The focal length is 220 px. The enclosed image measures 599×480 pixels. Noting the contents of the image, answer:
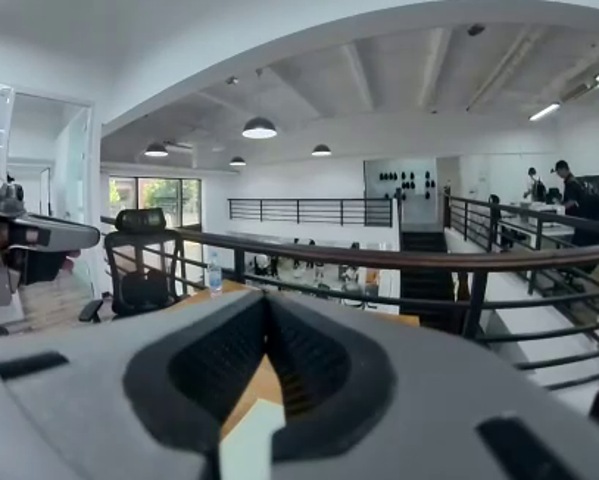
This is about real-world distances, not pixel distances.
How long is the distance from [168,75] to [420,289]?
5.782 m

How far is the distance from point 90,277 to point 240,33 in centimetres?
309.0

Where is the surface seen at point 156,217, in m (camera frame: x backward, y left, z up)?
(-1.361, 0.987, 0.123)

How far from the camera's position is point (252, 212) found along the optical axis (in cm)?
804.7

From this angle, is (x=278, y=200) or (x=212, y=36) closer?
(x=212, y=36)

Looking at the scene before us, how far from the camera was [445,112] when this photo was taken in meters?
5.191

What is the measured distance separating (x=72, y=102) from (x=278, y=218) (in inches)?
265.58

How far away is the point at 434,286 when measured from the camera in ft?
16.080

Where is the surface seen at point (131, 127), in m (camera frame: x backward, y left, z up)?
(-4.147, 4.223, 2.676)

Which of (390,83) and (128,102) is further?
(390,83)

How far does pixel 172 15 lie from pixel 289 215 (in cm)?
670.2

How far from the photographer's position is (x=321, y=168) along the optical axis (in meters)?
7.080

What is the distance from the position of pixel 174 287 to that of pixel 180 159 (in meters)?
5.644

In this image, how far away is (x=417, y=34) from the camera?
2428 millimetres

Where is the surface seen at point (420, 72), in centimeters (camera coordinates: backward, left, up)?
(-359.5, -268.2, 329.0)

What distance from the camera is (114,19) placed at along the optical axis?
119.2 cm

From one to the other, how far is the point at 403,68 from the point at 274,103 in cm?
315.8

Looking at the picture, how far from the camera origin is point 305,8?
805 millimetres

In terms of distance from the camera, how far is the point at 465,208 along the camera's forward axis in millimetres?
4378

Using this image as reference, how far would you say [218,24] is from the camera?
1018mm

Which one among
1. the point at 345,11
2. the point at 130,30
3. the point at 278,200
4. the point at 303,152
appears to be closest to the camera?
the point at 345,11

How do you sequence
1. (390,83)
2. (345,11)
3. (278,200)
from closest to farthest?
(345,11) < (390,83) < (278,200)
